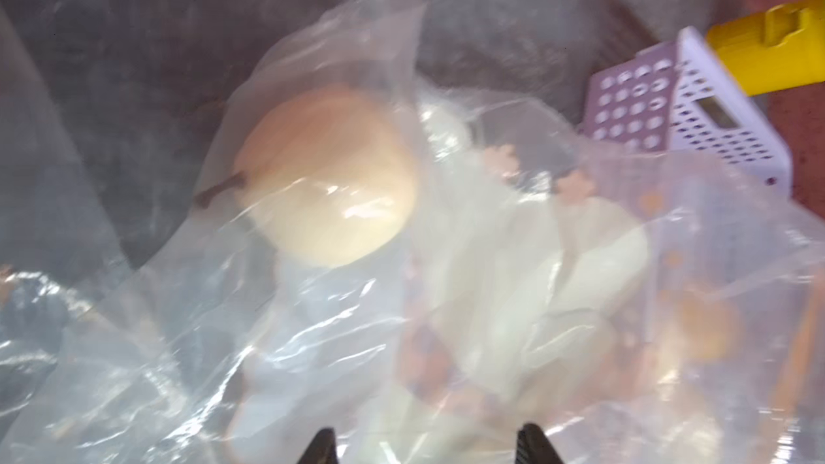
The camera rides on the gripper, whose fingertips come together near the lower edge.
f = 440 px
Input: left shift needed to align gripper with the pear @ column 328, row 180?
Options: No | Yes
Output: Yes
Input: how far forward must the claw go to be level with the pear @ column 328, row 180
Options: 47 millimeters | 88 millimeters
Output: 88 millimeters
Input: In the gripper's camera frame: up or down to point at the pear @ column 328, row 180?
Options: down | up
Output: up
